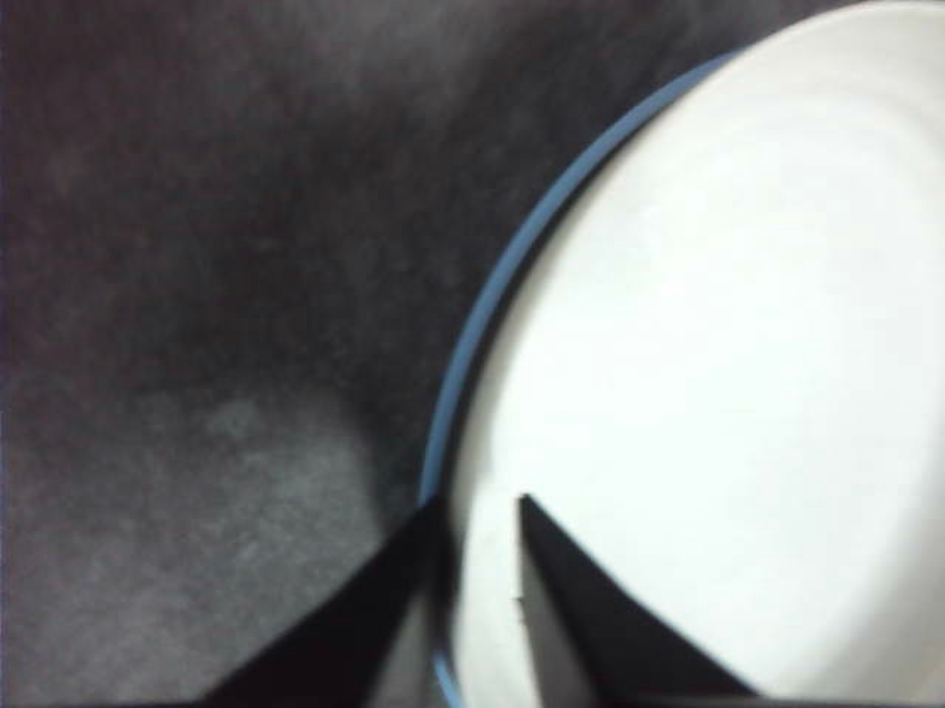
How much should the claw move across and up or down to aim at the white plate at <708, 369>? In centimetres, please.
Right by 5.3 centimetres, up by 1.2 centimetres.

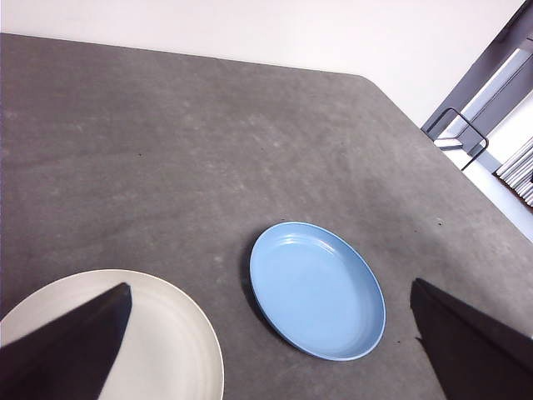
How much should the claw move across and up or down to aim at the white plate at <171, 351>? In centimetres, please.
Left by 10.3 centimetres, down by 20.6 centimetres.

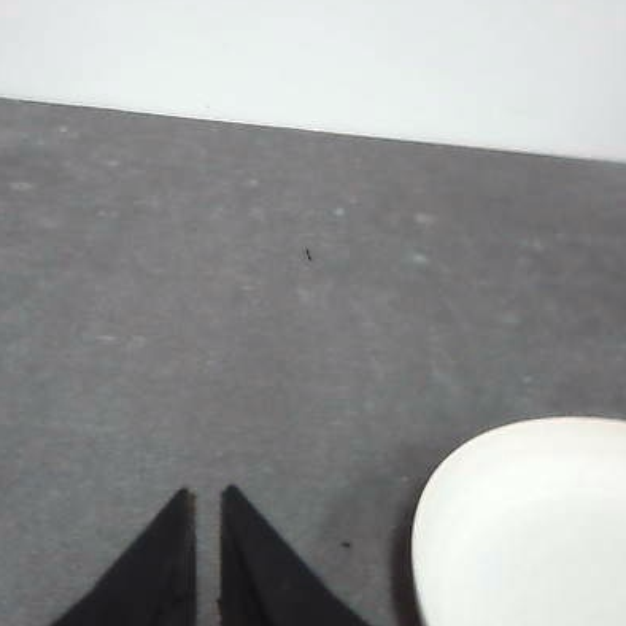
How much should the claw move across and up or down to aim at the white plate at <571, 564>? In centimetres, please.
Right by 13.7 centimetres, down by 10.8 centimetres.

